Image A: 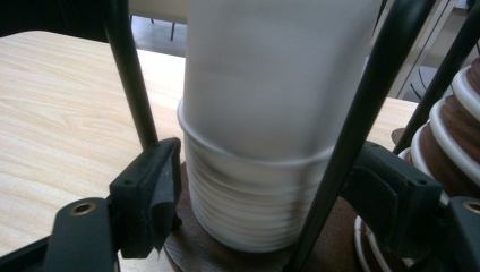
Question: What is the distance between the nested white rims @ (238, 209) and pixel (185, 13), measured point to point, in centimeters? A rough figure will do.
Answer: 155 cm.

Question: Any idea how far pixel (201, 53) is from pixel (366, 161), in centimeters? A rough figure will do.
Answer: 6 cm.

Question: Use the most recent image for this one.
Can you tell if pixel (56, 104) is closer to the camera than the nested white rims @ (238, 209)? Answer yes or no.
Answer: No.

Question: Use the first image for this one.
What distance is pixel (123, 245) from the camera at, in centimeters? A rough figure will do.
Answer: 7 cm.

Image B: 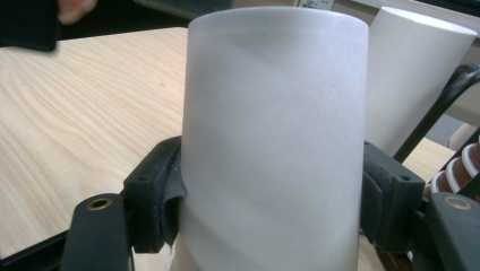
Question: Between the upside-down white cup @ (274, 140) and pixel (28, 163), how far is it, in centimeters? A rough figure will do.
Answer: 23 cm.

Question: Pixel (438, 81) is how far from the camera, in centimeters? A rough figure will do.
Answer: 14 cm.

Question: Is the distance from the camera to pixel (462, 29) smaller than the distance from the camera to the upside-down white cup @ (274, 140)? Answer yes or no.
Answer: No.

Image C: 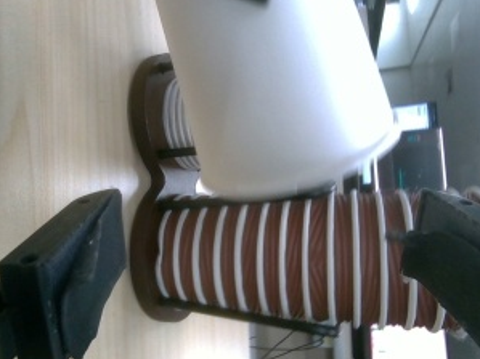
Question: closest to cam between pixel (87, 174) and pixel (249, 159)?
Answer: Pixel (249, 159).

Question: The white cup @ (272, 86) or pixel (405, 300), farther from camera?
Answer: Pixel (405, 300).

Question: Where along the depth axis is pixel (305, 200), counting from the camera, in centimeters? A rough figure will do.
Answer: 22 cm.

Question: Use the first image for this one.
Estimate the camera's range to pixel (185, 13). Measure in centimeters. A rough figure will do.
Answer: 142 cm.

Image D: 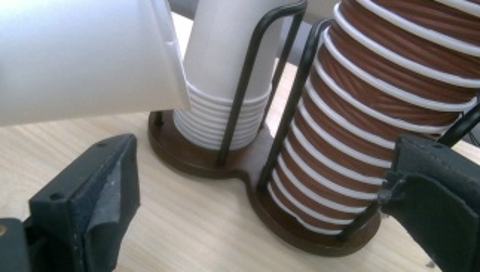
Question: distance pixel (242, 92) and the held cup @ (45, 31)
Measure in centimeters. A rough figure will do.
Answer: 12 cm.

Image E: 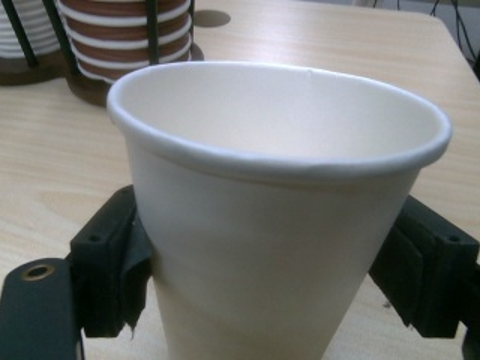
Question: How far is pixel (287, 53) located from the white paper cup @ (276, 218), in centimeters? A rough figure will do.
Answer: 28 cm.

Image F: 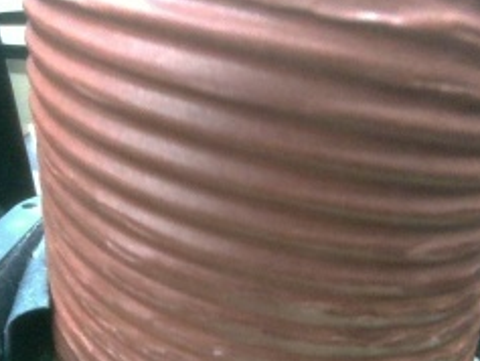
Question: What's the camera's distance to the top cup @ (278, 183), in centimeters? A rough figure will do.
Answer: 5 cm.

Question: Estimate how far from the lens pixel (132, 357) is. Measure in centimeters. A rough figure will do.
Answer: 6 cm.

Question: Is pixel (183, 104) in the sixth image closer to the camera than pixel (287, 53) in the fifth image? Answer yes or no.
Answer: Yes.

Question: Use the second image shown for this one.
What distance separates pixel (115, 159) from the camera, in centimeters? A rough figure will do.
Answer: 21 cm.

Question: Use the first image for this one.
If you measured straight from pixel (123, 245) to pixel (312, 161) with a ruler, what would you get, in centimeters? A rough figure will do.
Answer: 6 cm.

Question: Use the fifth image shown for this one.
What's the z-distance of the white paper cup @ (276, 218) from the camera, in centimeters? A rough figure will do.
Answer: 5 cm.

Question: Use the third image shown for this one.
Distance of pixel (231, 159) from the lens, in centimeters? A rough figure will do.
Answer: 11 cm.

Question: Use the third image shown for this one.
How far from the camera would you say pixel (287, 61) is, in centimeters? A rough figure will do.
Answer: 10 cm.

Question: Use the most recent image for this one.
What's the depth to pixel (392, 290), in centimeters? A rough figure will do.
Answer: 6 cm.

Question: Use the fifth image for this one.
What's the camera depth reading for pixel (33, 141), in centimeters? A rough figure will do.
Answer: 20 cm.

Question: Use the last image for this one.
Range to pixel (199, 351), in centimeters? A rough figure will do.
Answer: 6 cm.

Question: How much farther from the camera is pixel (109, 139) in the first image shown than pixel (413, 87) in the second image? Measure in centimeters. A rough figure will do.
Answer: 6 cm.

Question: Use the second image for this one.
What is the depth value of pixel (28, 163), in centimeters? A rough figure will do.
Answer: 20 cm.

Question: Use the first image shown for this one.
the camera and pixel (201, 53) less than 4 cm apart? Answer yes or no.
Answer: No.

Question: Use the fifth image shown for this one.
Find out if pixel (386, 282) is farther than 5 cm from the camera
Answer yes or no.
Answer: Yes.

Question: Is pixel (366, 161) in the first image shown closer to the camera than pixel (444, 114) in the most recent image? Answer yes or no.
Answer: No.

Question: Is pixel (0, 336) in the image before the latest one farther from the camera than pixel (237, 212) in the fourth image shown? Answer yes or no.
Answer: No.

